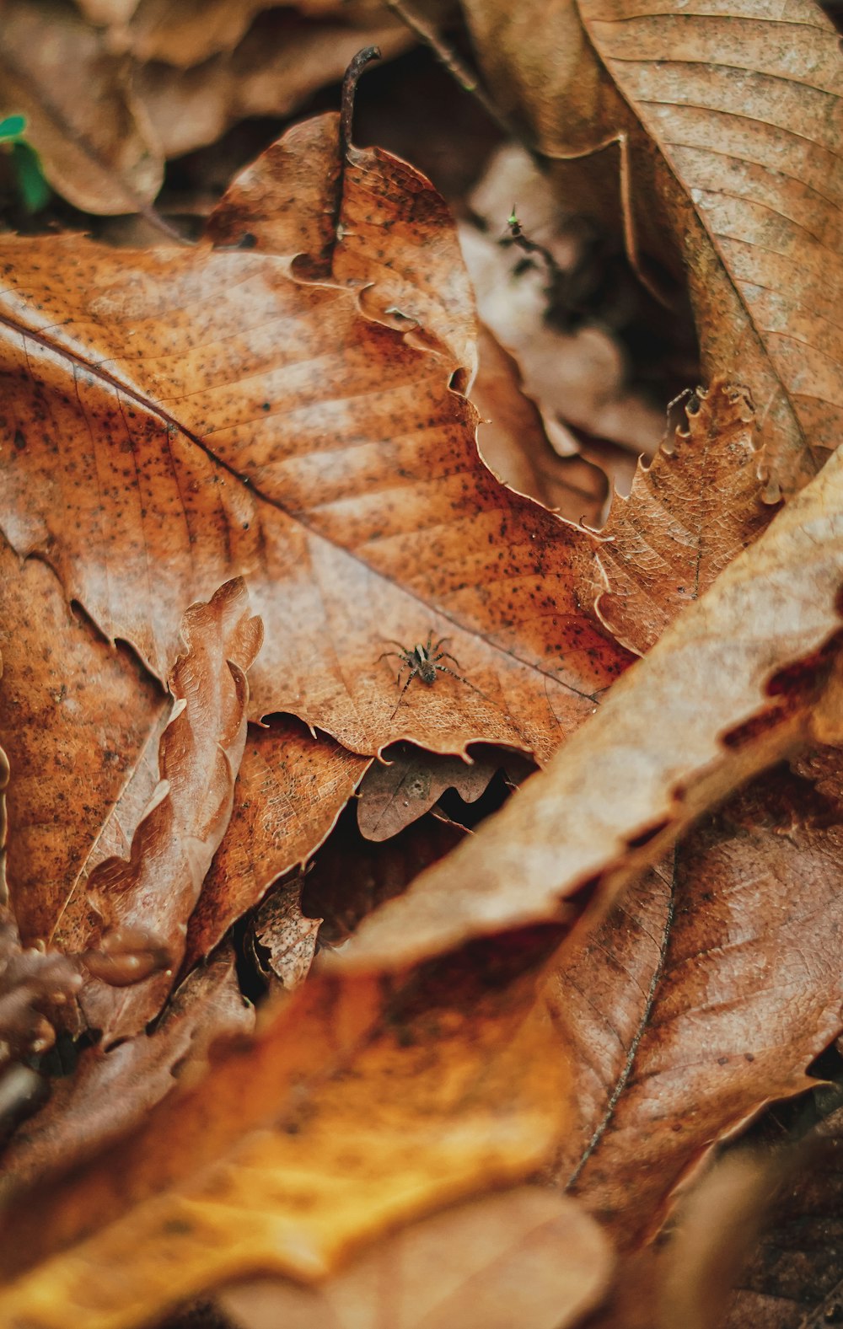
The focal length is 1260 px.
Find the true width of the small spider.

Roughly 1.7 cm

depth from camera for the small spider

Roughly 19.1 cm

